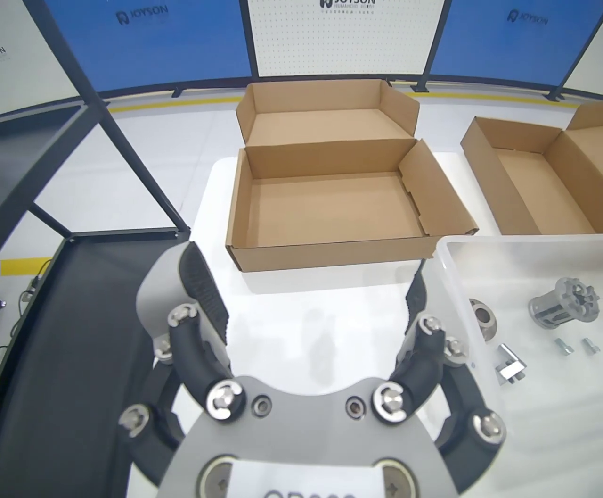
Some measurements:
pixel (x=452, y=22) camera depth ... 55.6 inches.
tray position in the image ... (x=452, y=264)
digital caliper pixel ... Can't see any digital caliper.
